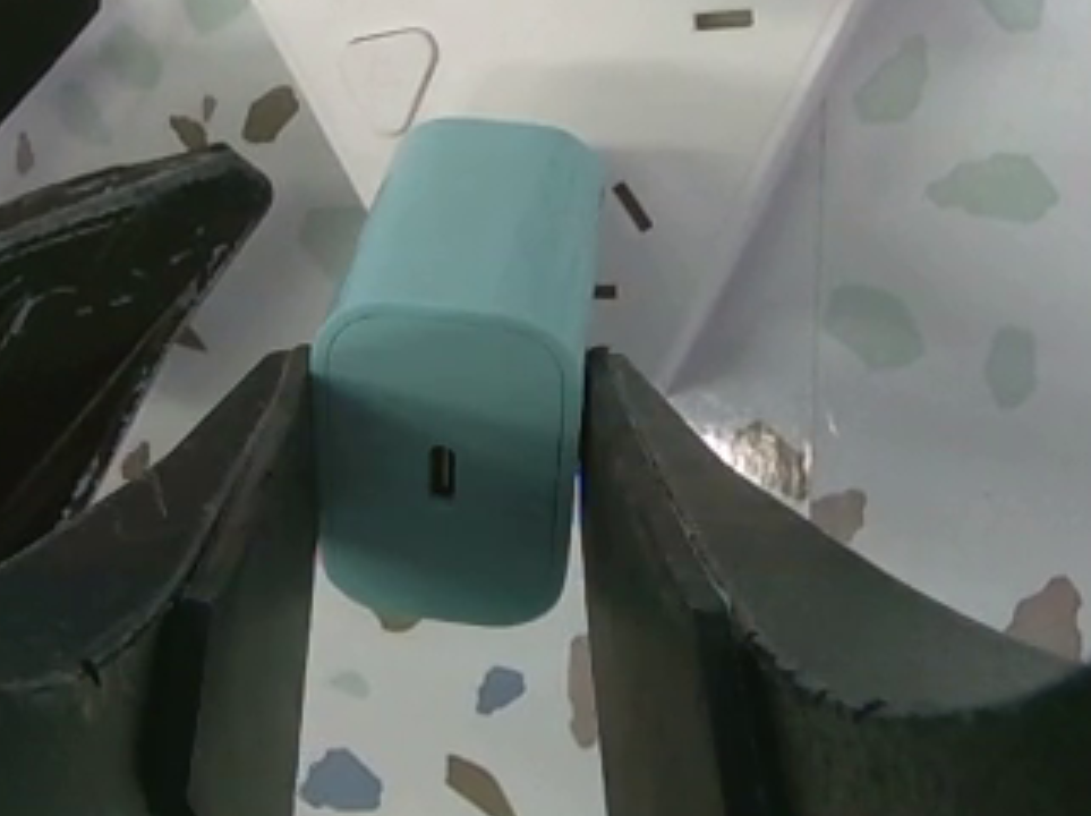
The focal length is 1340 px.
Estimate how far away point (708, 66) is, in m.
0.176
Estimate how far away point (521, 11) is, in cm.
18.2
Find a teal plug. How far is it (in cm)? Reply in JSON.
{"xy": [453, 362], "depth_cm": 13.0}
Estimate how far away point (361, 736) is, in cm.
25.0
